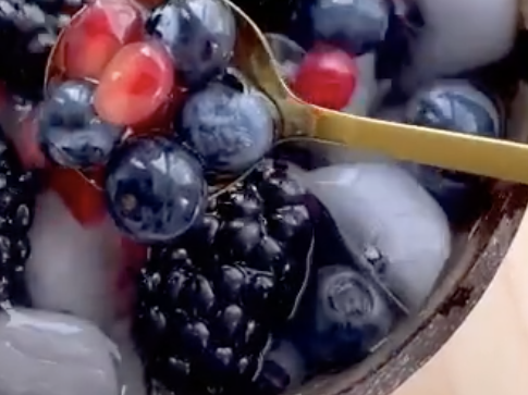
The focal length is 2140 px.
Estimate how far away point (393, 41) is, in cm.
29.2
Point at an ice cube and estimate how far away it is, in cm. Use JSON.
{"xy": [47, 375], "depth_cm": 28.9}
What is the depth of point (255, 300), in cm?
28.3
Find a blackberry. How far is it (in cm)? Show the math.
Location: (225, 291)
Edges: (172, 390), (286, 167)
Size in pixels = √((286 − 172)² + (390 − 167)²) = 250 px
Real size ≈ 3.3 cm
Distance from the camera = focal length × real size ÷ size in pixels = 2140 × 3.3 ÷ 250 = 28.2 cm
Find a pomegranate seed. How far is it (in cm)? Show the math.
Location: (135, 84)
Edges: (110, 122), (162, 46)
Size in pixels = √((162 − 110)² + (122 − 46)²) = 92 px
Real size ≈ 1.2 cm
Distance from the camera = focal length × real size ÷ size in pixels = 2140 × 1.2 ÷ 92 = 27.9 cm
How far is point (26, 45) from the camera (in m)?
0.279
